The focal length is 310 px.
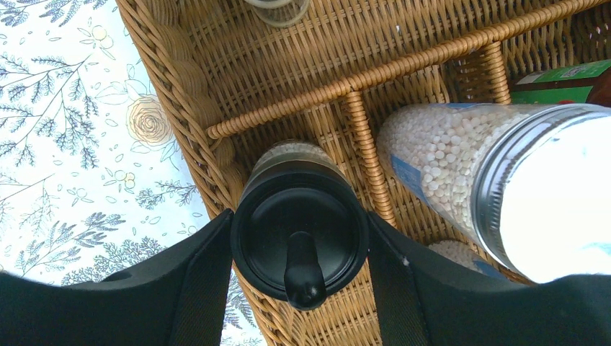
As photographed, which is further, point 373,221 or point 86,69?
point 86,69

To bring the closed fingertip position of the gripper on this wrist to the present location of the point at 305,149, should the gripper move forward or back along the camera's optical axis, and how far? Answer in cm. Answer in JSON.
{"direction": "forward", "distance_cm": 2.6}

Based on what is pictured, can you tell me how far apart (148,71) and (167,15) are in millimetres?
47

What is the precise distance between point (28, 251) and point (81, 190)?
0.251ft

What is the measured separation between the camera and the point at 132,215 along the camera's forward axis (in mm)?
256

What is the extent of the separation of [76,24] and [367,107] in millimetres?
223

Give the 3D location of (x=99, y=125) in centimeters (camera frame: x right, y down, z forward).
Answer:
(-16.2, -4.0, 24.0)

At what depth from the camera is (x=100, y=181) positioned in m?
0.249

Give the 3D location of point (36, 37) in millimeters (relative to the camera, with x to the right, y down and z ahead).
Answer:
(-199, -102, 226)

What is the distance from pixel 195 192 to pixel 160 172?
32mm

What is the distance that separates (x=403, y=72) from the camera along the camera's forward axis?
174 mm

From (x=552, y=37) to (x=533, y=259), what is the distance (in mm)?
211

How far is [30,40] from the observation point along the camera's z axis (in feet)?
0.743

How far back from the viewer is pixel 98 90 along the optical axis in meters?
0.234

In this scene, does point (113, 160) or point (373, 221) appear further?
point (113, 160)

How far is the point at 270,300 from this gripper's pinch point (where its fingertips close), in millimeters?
88

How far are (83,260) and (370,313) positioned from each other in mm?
253

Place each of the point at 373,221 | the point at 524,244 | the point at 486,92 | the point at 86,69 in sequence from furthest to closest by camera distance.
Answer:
the point at 86,69 → the point at 486,92 → the point at 373,221 → the point at 524,244

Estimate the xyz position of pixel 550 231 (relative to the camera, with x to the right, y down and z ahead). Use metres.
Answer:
(0.073, 0.016, 0.092)

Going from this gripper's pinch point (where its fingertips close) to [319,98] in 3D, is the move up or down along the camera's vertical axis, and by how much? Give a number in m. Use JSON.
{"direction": "up", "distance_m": 0.063}

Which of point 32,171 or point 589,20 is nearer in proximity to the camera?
point 589,20

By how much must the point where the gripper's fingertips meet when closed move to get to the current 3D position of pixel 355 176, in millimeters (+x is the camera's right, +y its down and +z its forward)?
(40, -18, 95)

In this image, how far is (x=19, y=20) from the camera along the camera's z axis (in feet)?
0.733

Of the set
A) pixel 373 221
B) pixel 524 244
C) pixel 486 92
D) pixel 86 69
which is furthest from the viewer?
pixel 86 69

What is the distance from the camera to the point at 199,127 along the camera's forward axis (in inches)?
7.13

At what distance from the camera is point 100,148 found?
244 millimetres

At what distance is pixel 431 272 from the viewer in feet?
0.254
